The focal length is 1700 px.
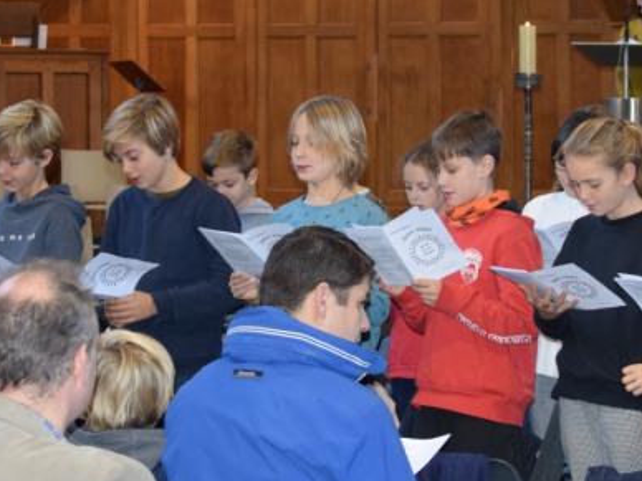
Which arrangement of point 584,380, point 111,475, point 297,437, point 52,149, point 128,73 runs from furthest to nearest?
point 128,73 > point 52,149 > point 584,380 > point 297,437 > point 111,475

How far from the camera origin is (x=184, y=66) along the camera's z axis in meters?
13.2

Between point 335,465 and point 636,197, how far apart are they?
1.47 metres

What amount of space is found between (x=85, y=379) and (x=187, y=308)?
6.79ft

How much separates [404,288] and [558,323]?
0.40 metres

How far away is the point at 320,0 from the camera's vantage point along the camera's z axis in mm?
12814

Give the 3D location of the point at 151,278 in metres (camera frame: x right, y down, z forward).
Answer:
(-0.49, 0.11, 5.06)

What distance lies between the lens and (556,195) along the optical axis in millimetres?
5698

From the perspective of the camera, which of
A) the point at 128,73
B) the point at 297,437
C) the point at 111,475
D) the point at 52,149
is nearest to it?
the point at 111,475

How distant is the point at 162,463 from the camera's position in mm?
3223

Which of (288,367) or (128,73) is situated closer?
(288,367)

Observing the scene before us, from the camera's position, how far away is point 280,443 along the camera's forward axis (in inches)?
120

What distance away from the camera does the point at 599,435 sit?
13.7 feet

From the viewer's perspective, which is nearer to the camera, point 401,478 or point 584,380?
point 401,478

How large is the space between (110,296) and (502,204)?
3.63 ft

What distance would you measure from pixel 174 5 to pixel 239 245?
873 centimetres

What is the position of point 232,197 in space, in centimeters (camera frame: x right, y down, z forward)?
(-33, -16, 643)

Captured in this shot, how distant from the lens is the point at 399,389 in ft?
16.9

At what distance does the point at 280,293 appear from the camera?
3232 mm

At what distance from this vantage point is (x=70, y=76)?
453 inches

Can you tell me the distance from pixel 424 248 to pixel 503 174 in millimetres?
8252

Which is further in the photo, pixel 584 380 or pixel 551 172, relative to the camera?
pixel 551 172

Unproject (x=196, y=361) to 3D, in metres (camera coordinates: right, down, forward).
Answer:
(-0.37, 0.36, 5.13)
